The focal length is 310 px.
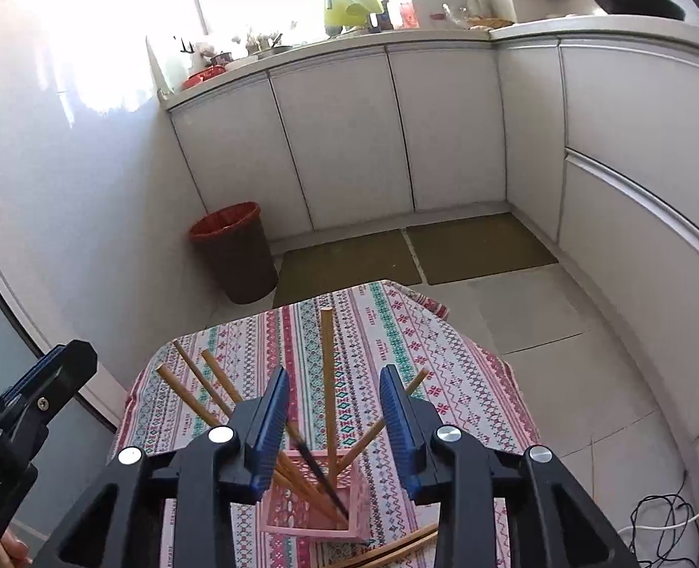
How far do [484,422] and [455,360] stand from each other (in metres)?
0.105

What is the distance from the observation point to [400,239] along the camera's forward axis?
3.975ft

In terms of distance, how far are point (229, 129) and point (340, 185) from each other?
46.6cm

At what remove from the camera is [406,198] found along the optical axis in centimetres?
117.0

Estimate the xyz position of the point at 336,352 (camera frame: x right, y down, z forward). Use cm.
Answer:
(-1.9, 10.3, 45.7)

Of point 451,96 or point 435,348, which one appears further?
point 451,96

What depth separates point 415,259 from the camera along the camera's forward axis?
109.0cm

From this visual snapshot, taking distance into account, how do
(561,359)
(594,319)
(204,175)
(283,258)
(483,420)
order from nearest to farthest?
(483,420) < (561,359) < (594,319) < (204,175) < (283,258)

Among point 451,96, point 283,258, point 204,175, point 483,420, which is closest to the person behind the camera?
point 483,420

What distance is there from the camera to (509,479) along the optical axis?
61 millimetres

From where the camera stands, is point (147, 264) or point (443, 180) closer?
point (147, 264)

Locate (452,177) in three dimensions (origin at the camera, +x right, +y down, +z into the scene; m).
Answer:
(0.400, -0.414, 1.114)

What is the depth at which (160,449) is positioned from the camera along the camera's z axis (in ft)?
1.170

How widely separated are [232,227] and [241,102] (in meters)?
0.461

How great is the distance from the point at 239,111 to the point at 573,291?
1257 millimetres

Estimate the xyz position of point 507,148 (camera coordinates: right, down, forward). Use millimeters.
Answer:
(617, -531, 1018)

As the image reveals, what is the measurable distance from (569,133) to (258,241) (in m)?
1.027

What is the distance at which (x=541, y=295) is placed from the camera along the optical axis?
0.815 meters

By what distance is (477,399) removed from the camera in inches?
13.67

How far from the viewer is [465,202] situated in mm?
1179

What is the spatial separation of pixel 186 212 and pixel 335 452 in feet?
3.410

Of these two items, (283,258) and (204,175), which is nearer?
(204,175)

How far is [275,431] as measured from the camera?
0.288ft
